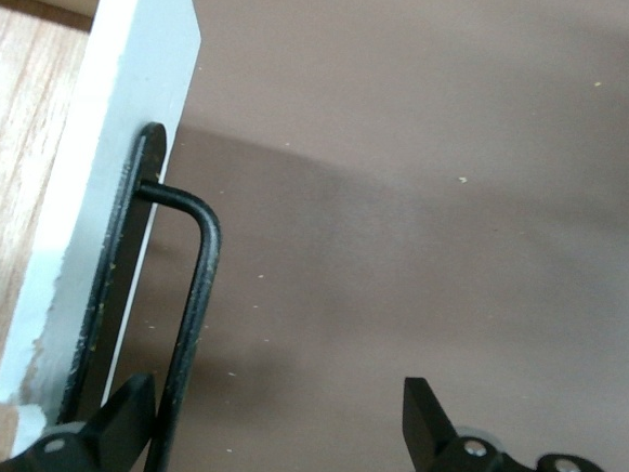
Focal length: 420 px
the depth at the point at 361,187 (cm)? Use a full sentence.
In camera coordinates, the point at 361,187 has a depth of 30.8 centimetres.
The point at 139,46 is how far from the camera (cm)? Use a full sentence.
The picture puts the point at 139,46 at a depth of 13.3 centimetres.
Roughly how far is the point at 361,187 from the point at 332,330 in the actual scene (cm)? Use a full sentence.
The point at 361,187 and the point at 332,330 sit about 10.5 centimetres from each other.
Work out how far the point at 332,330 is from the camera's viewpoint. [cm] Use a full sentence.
Looking through the camera, the point at 332,330 is about 30.0 centimetres away.
